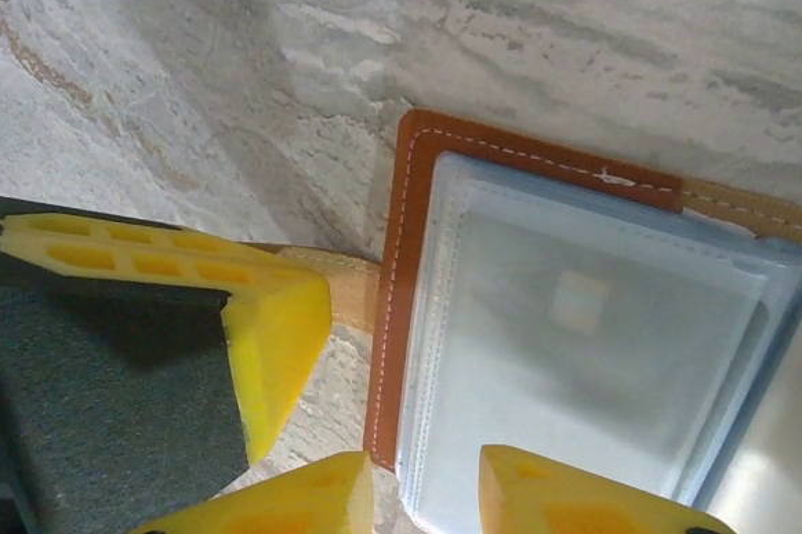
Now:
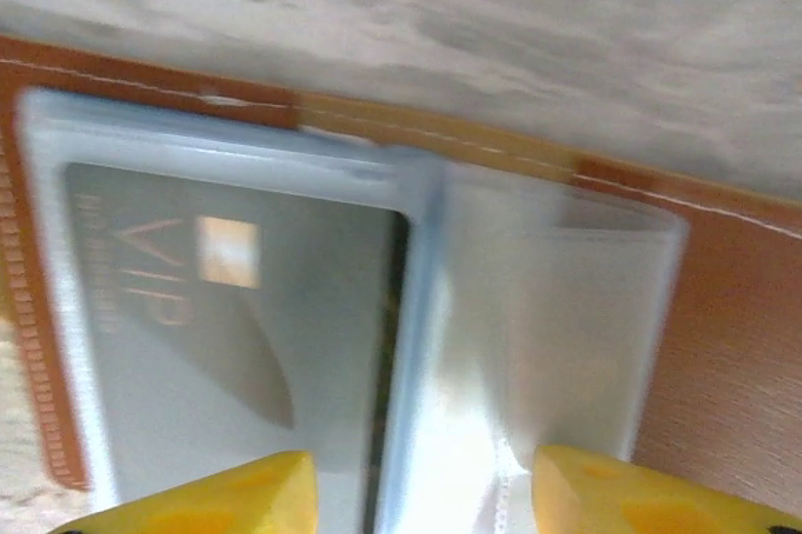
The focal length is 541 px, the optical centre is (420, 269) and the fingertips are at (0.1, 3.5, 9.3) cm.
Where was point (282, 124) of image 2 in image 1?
[664, 206]
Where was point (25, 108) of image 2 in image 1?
[442, 167]
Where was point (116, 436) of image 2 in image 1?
[436, 430]
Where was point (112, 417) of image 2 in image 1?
[438, 413]
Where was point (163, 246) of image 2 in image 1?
[525, 287]
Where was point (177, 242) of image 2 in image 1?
[538, 286]
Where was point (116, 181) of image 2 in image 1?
[501, 231]
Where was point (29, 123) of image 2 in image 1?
[443, 178]
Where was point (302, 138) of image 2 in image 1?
[683, 221]
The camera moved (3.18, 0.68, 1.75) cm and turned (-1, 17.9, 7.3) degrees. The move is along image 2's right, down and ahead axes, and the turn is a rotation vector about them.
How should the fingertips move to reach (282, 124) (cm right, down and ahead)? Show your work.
In image 1: (664, 206)
Lens distortion: small
Without the rotation = (664, 206) rotated by (1, -17.9, -7.3) degrees = (472, 184)
Parallax in x = 472 - 282 = 190 px
Pixels from centre = 472 - 420 = 52 px
Depth = (focal length * move right - pixels from centre * move ahead) / parallax = (541 * 3.18 - 52 * 1.75) / 190 = (1720.38 - 91) / 190 = 1629.38 / 190 = 8.6 cm
Right of the camera = (x - centre x) * depth / focal length = (282 - 420) * 8.6 / 541 = -2.2 cm
Down from the camera = (y - centre y) * depth / focal length = (124 - 269) * 8.6 / 541 = -2.3 cm
Offset = (right, down, depth) - fingertips = (-2.2, -2.3, 8.6) - (0.1, 3.5, 9.3) = (-2.3, -5.8, -0.7) cm
Between the fingers? no
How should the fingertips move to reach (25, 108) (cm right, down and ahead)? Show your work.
In image 1: (442, 167)
Lens distortion: small
Without the rotation = (442, 167) rotated by (1, -17.9, -7.3) degrees = (255, 162)
Parallax in x = 255 - 25 = 230 px
Pixels from centre = 255 - 420 = -165 px
Depth = (focal length * move right - pixels from centre * move ahead) / parallax = (541 * 3.18 - (-165) * 1.75) / 230 = (1720.38 - (-288.75)) / 230 = 2009.13 / 230 = 8.7 cm
Right of the camera = (x - centre x) * depth / focal length = (25 - 420) * 8.7 / 541 = -6.4 cm
Down from the camera = (y - centre y) * depth / focal length = (108 - 269) * 8.7 / 541 = -2.6 cm
Offset = (right, down, depth) - fingertips = (-6.4, -2.6, 8.7) - (0.1, 3.5, 9.3) = (-6.5, -6.1, -0.6) cm
Between the fingers? no
